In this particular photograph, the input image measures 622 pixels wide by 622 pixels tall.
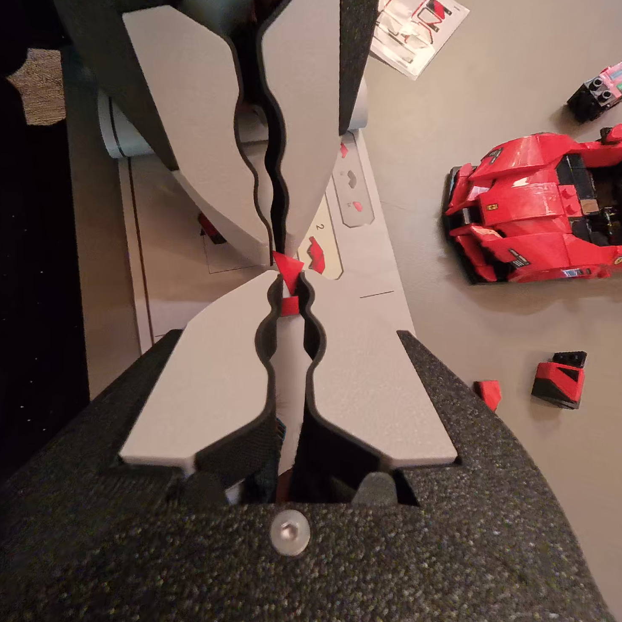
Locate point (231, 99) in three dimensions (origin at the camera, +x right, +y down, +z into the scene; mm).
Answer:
(-25, -66, 103)

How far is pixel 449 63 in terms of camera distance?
7.80 inches

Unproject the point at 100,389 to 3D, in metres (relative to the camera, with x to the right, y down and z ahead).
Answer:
(-0.093, 0.034, 0.147)

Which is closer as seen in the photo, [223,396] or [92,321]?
[223,396]

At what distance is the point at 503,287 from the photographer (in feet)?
0.580

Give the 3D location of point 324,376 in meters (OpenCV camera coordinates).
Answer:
(0.003, 0.015, 0.082)

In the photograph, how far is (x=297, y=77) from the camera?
4.19 inches

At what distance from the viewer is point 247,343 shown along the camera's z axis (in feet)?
0.295

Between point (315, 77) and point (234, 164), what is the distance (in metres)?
0.038

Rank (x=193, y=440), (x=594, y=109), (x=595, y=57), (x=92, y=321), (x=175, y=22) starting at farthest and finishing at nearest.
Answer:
(x=595, y=57) → (x=594, y=109) → (x=92, y=321) → (x=175, y=22) → (x=193, y=440)

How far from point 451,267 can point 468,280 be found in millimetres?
10

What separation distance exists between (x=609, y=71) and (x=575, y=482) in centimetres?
20.8

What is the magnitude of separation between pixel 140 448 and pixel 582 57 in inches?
11.93

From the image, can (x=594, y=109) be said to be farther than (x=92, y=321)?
Yes

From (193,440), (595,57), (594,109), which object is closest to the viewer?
(193,440)

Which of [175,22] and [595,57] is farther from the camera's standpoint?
[595,57]

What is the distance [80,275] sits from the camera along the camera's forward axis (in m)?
0.154

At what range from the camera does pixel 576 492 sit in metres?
0.163

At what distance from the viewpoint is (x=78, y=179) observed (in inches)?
6.37

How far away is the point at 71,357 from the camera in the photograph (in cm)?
15.4

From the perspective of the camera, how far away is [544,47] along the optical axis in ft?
0.680

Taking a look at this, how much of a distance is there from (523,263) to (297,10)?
0.133 m

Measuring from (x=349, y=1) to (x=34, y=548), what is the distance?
14.9 centimetres
